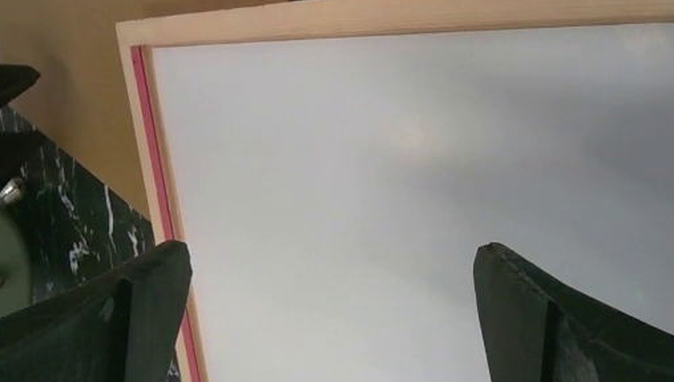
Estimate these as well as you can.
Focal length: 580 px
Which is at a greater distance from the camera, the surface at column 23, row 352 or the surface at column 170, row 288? the surface at column 170, row 288
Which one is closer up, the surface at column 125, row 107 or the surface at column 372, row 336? the surface at column 372, row 336
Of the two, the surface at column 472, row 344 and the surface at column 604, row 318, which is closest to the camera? the surface at column 604, row 318
